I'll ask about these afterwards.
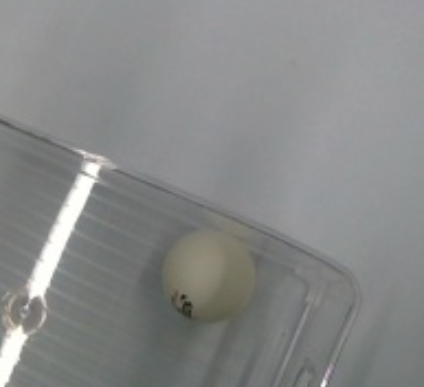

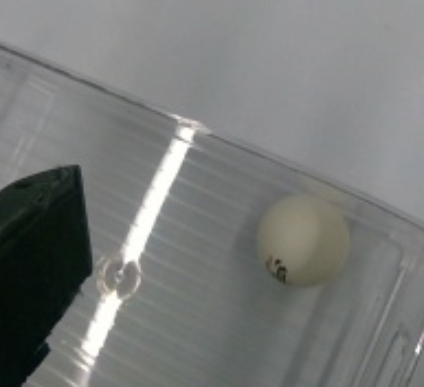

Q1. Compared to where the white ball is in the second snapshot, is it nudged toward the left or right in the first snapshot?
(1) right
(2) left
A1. 2

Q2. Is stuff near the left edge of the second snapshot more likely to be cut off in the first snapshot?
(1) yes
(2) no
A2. 1

